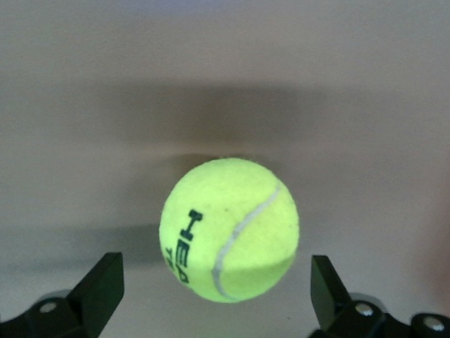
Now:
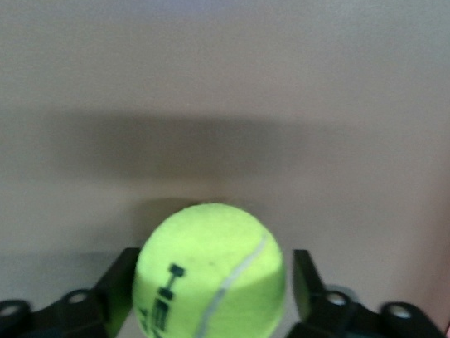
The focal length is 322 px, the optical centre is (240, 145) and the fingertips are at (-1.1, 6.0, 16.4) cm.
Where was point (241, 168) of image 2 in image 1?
[259, 131]
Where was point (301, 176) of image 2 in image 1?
[318, 138]
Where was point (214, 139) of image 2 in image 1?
[232, 104]
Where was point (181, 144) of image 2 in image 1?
[200, 109]
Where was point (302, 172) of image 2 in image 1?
[319, 134]
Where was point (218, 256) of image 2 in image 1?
[233, 203]
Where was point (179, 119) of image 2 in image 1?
[196, 86]
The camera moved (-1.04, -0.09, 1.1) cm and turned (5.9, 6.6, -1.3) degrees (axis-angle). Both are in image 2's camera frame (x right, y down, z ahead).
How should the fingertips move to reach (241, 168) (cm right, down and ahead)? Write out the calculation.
Same point in image 1: (259, 131)
Lens distortion: small
With the camera's turn undone = (259, 131) rotated by (-5.9, -6.6, 1.3) degrees = (222, 164)
Shift in x = 222 − 241 = -19 px
Pixels from centre = 222 − 240 = -18 px
Depth = (focal length × move right − pixels from centre × move ahead) / shift = (322 × (-1.04) − (-18) × 1.1) / (-19) = (-334.88 − (-19.8)) / (-19) = -315.08 / (-19) = 16.6 cm
Right of the camera = (x − centre x) × depth / focal length = (241 − 240) × 16.6 / 322 = 0.1 cm
Down from the camera = (y − centre y) × depth / focal length = (168 − 145) × 16.6 / 322 = 1.2 cm
Offset = (right, down, depth) − fingertips = (0.1, 1.2, 16.6) − (-1.1, 6.0, 16.4) = (1.2, -4.8, 0.2) cm
If I closed now, would that point be between the fingertips? no
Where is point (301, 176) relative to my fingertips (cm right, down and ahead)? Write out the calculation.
Same point in image 1: (318, 138)
Lens distortion: small
With the camera's turn undone = (318, 138) rotated by (-5.9, -6.6, 1.3) degrees = (280, 172)
Shift in x = 280 − 301 = -21 px
Pixels from centre = 280 − 240 = 40 px
Depth = (focal length × move right − pixels from centre × move ahead) / shift = (322 × (-1.04) − 40 × 1.1) / (-21) = (-334.88 − 44) / (-21) = -378.88 / (-21) = 18.0 cm
Right of the camera = (x − centre x) × depth / focal length = (301 − 240) × 18.0 / 322 = 3.4 cm
Down from the camera = (y − centre y) × depth / focal length = (176 − 145) × 18.0 / 322 = 1.7 cm
Offset = (right, down, depth) − fingertips = (3.4, 1.7, 18.0) − (-1.1, 6.0, 16.4) = (4.5, -4.3, 1.6) cm
If I closed now, would that point be between the fingertips? no
